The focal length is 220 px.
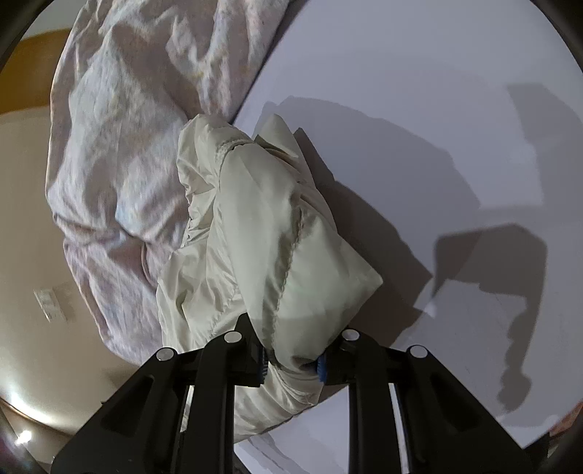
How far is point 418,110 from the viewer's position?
93mm

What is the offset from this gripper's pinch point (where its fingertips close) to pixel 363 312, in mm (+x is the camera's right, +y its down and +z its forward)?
(45, 11, 0)

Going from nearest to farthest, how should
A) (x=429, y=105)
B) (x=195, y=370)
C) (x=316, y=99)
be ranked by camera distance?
(x=195, y=370) → (x=429, y=105) → (x=316, y=99)

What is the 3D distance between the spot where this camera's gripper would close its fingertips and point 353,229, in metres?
0.055

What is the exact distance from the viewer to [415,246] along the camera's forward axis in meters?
0.104

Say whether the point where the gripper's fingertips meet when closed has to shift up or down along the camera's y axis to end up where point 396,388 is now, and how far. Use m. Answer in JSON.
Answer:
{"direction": "down", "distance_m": 0.018}

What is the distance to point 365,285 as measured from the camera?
0.240 ft

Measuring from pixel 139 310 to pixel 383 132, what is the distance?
1.889 feet

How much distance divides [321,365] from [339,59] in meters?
0.184

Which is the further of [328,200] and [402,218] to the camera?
[328,200]

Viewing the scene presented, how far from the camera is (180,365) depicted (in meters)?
0.064

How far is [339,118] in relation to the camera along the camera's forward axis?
5.17 inches

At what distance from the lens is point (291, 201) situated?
8.1 cm

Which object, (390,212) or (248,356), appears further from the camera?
(390,212)

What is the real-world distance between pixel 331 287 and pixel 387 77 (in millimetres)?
125

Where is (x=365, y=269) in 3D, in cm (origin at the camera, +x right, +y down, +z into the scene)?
(2.6, 1.2, 7.5)

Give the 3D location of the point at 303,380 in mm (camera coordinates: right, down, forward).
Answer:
(6, 66, 87)

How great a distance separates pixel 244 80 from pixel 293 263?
0.240 m

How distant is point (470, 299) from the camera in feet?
0.265

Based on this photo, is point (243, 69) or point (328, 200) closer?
point (328, 200)

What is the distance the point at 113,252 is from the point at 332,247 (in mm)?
488

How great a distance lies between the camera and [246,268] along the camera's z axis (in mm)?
83

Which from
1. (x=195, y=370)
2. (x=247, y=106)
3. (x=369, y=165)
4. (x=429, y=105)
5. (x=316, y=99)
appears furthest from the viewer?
(x=247, y=106)

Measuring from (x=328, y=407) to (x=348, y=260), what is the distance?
159mm

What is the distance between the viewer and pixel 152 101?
220mm

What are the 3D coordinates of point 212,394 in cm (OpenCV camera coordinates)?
(-2.1, 4.4, 4.8)

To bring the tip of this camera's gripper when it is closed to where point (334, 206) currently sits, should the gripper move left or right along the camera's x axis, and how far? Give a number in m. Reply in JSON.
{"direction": "right", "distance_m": 0.027}
